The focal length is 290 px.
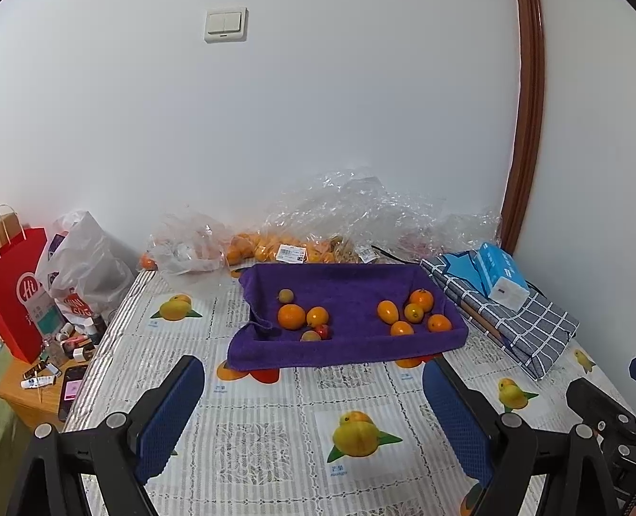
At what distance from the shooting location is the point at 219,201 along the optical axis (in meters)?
0.633

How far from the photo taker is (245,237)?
632mm

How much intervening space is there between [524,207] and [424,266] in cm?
45.3

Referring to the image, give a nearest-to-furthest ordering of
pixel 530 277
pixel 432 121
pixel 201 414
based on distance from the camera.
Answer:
pixel 201 414, pixel 432 121, pixel 530 277

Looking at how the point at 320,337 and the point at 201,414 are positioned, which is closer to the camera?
the point at 201,414

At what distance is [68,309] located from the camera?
507mm

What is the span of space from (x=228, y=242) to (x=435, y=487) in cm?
54.3

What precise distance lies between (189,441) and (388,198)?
0.626 metres

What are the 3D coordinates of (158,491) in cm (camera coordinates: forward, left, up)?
(18.5, 15.7, -22.5)

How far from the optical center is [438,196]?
716mm

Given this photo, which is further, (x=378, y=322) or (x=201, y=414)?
(x=378, y=322)

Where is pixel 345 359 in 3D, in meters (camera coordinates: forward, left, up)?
(0.373, -0.037, -0.135)

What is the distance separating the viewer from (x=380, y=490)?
0.218 meters

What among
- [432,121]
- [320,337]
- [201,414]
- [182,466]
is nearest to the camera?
[182,466]

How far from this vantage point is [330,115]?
0.590 m

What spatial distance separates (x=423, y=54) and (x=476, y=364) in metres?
0.670

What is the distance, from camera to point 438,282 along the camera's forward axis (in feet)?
1.750

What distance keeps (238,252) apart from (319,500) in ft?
1.603

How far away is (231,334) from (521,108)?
0.924 metres

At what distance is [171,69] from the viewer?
0.475 m

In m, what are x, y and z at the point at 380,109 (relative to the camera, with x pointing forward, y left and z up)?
(0.599, -0.143, 0.342)

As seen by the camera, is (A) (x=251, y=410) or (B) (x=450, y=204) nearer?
(A) (x=251, y=410)

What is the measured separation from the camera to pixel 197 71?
49.2 centimetres
